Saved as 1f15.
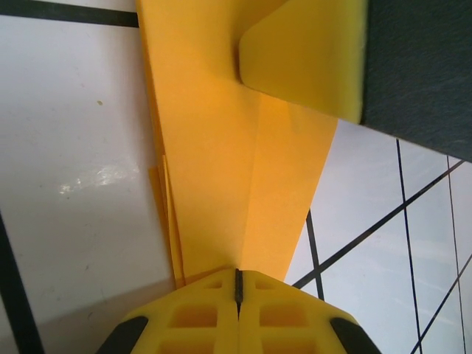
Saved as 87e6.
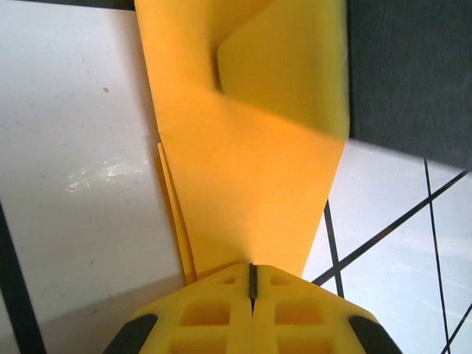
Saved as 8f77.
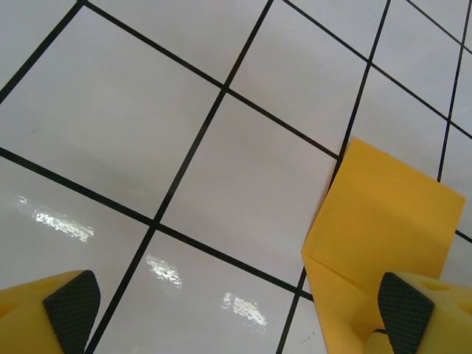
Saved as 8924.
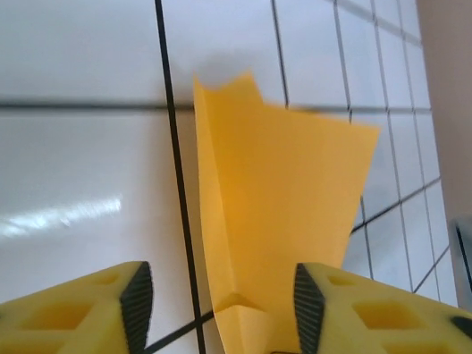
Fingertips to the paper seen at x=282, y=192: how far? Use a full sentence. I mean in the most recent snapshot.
Measured from the fingertips, the paper seen at x=282, y=192 is 72 mm away.
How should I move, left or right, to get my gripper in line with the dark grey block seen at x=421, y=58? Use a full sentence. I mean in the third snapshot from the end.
To center on the dark grey block seen at x=421, y=58, the arm must translate right.
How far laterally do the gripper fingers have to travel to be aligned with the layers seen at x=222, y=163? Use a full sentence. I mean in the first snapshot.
The left/right gap between the gripper fingers and the layers seen at x=222, y=163 measures 5 mm to the left.
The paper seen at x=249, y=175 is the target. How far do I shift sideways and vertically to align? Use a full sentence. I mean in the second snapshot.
Aligning the claw with the paper seen at x=249, y=175 in the tool frame takes 1 mm to the left and 27 mm up.
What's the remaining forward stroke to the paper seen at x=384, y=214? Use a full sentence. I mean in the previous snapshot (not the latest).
Along where the gripper points, the separation between its tips and the paper seen at x=384, y=214 is 117 mm.
